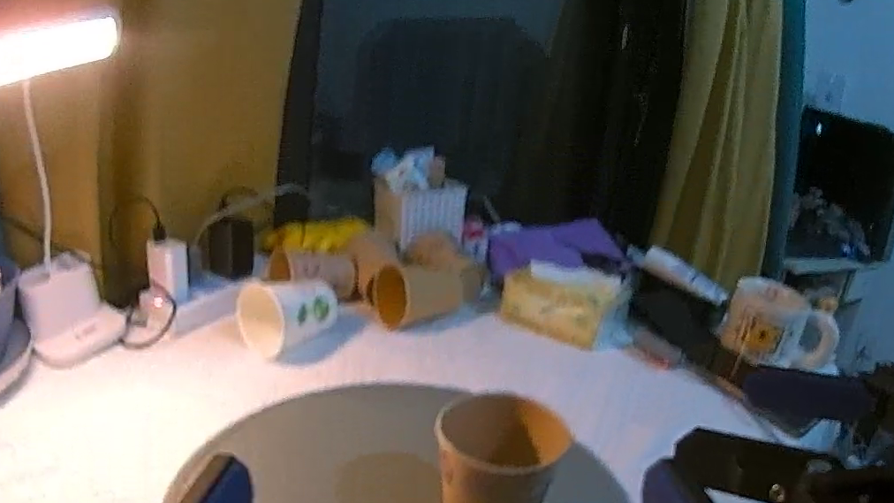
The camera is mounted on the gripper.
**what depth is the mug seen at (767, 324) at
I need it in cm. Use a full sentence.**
The camera is separated from the mug seen at (767, 324) by 52.2cm.

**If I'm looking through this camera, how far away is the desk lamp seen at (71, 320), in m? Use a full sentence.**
Relative to the camera, the desk lamp seen at (71, 320) sits at a depth of 0.458m.

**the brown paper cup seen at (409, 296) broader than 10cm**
no

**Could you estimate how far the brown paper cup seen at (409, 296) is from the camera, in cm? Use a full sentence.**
Seen from the camera, the brown paper cup seen at (409, 296) lies at a depth of 54.4cm.

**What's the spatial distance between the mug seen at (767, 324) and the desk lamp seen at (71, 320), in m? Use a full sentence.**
In the real scene, the mug seen at (767, 324) and the desk lamp seen at (71, 320) are separated by 0.740m, point to point.

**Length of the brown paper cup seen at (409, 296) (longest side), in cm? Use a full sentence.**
At full length, the brown paper cup seen at (409, 296) measures close to 9.9cm.

